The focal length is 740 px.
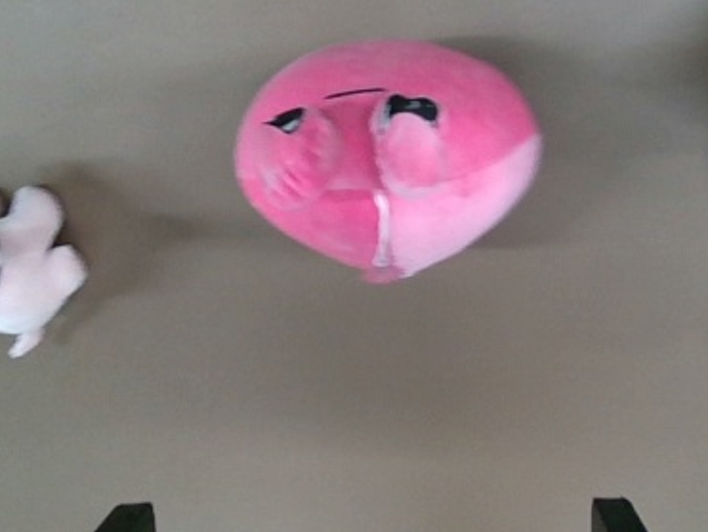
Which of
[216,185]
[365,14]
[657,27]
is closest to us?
[657,27]

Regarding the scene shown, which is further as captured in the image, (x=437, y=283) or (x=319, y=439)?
(x=319, y=439)

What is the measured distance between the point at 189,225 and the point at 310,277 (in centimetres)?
10.8

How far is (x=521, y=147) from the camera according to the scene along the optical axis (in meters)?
0.435

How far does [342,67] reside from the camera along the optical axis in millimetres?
405

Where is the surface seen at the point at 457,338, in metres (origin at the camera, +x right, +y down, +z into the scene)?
(0.083, 0.058, 0.586)

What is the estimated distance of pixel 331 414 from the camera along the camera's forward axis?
0.646 metres

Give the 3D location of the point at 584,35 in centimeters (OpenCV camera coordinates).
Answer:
(15.5, -15.6, 48.0)

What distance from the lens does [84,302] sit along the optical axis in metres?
0.674

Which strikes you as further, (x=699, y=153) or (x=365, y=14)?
(x=365, y=14)

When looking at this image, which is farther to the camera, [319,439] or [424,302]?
[319,439]

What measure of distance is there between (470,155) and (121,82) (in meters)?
0.321

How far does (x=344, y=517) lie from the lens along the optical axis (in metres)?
0.682

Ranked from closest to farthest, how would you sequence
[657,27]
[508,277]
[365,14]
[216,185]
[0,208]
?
[657,27]
[365,14]
[508,277]
[216,185]
[0,208]

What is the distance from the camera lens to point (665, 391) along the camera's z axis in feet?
1.816

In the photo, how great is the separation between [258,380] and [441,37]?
33.0cm

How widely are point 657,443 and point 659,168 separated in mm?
224

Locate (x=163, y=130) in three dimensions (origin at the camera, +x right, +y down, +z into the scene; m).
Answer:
(-0.149, -0.107, 0.594)

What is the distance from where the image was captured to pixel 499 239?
0.548 metres

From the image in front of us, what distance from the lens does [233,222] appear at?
0.605m

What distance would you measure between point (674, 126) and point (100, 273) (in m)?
0.481

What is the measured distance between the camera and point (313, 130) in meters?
0.370

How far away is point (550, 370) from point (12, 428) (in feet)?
1.717
